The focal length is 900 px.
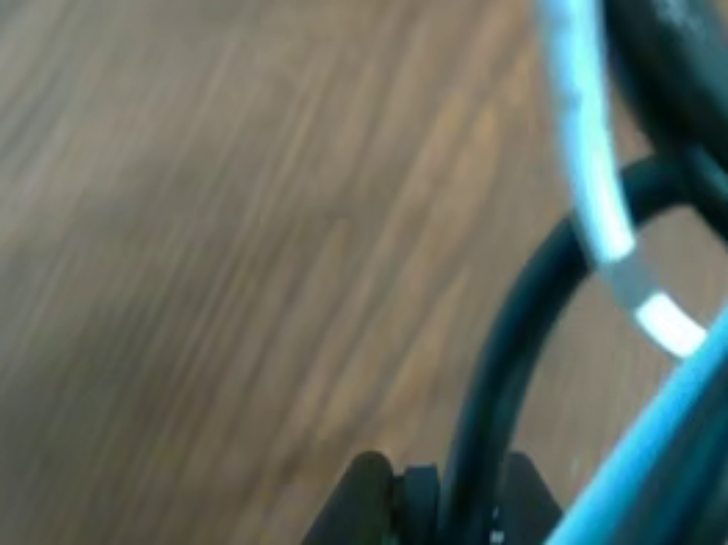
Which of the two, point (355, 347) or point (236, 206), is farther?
point (236, 206)

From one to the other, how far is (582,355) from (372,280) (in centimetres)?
7.8

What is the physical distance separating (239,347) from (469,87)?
128 mm

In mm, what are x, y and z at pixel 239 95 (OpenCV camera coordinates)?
(-50, -72, 363)

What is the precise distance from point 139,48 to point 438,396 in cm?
19.9

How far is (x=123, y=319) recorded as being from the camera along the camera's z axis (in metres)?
0.347

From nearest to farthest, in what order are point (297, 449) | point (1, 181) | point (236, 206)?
point (297, 449)
point (236, 206)
point (1, 181)

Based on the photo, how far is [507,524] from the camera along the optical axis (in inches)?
3.08

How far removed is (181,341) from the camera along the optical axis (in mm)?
337

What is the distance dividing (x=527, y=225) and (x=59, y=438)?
18.4 cm

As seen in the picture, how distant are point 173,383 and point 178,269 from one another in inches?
1.68

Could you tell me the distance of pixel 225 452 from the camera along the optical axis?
0.320 meters

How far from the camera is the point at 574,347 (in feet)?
0.971

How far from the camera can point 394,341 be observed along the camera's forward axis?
0.315 metres

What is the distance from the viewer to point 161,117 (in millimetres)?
370

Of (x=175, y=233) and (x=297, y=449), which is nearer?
(x=297, y=449)

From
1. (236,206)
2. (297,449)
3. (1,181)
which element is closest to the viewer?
(297,449)

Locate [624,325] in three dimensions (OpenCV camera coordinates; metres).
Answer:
(0.086, 0.017, 0.294)

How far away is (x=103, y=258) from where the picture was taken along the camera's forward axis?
1.173ft

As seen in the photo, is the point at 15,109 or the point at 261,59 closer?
the point at 261,59

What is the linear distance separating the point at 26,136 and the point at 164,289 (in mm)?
101

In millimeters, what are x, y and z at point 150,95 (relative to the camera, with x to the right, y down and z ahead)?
(-87, -74, 375)

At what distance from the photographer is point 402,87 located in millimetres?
343
